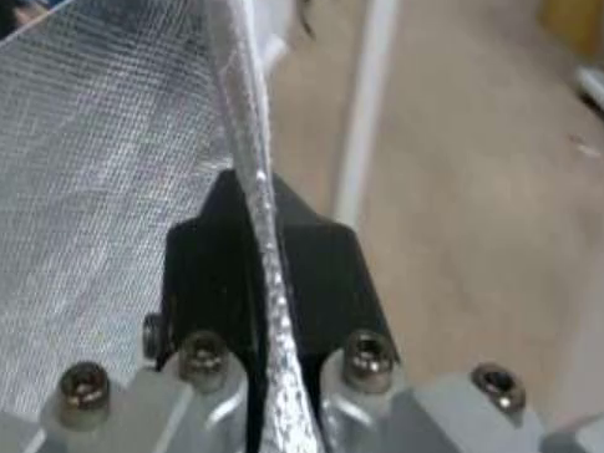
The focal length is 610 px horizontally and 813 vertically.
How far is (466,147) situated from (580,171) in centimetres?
20.3

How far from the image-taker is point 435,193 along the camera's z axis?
3.332ft

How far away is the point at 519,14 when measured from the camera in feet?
6.170

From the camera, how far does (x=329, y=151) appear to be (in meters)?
1.082

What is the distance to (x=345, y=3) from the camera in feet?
5.677

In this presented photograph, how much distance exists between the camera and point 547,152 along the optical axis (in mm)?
1214

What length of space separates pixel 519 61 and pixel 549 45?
181 millimetres

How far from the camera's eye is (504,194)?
1059 millimetres

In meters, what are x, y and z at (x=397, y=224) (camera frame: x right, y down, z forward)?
(0.138, -0.003, 0.933)

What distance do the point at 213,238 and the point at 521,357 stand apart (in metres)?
0.709

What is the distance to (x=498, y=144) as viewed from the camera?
3.911 feet

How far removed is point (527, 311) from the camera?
83.5 centimetres

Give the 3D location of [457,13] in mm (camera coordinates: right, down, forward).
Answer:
(430, -452, 1774)

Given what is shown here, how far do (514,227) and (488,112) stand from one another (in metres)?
0.363

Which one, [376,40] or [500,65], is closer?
[376,40]

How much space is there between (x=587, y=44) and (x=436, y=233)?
99.9 cm

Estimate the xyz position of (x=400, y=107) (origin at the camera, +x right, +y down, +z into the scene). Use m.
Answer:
(0.189, -0.176, 1.234)

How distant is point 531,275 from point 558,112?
57.0 cm

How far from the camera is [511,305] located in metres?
0.837
